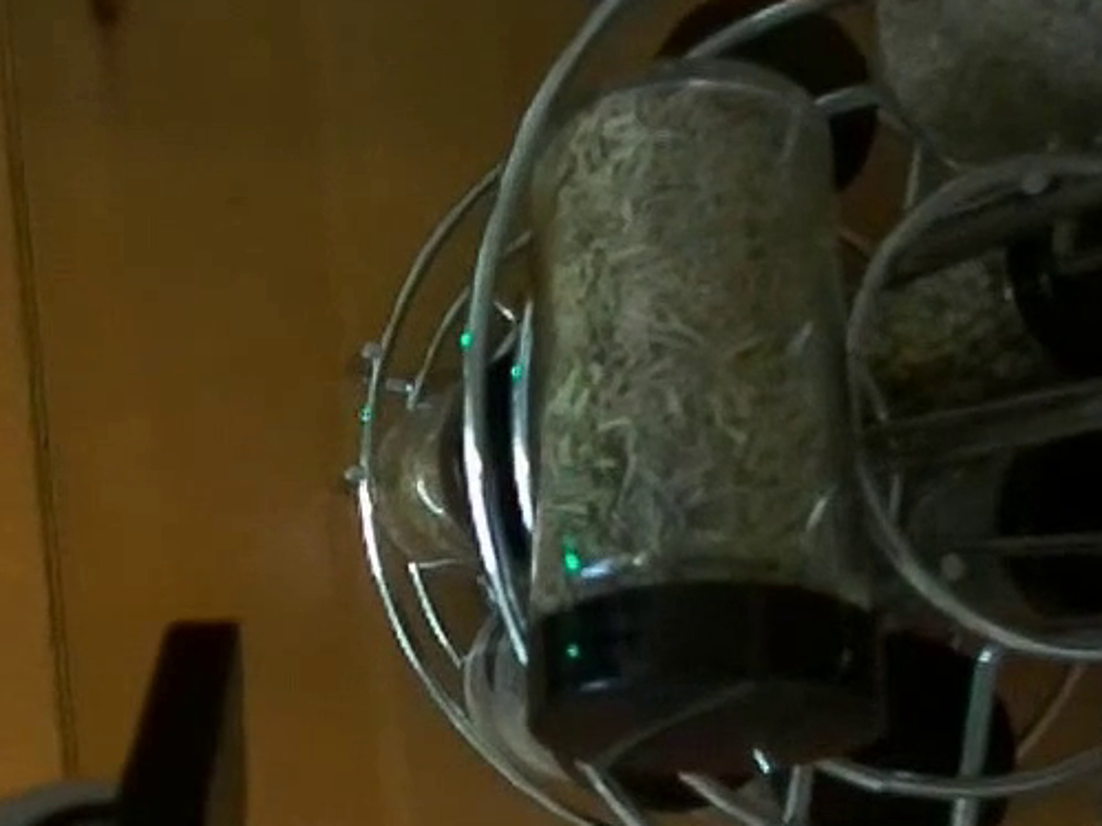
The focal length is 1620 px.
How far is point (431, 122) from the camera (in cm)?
40.2
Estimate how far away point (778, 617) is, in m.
0.193
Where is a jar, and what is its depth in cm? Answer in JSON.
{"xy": [698, 630], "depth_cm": 19.2}
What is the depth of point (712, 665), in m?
0.191
